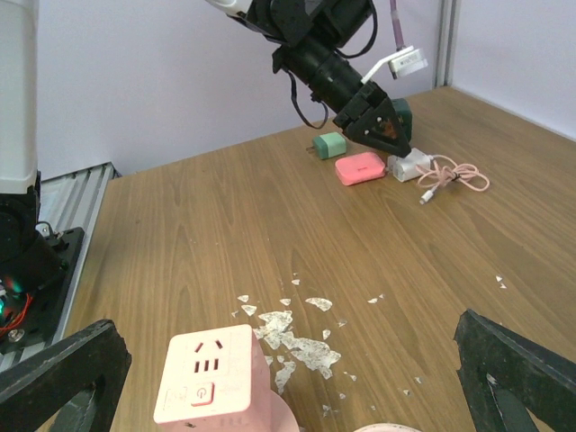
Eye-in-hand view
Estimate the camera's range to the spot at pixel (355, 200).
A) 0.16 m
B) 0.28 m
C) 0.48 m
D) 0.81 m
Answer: C) 0.48 m
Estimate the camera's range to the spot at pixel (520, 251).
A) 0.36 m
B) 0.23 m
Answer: A) 0.36 m
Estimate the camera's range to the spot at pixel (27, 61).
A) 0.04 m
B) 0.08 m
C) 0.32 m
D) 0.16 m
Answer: C) 0.32 m
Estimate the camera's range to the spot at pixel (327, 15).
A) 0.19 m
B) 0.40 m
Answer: B) 0.40 m
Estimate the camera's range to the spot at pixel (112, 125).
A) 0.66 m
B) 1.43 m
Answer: A) 0.66 m
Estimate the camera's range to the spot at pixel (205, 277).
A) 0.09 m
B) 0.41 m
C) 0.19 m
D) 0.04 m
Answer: B) 0.41 m
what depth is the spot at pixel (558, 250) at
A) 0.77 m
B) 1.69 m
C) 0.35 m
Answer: C) 0.35 m
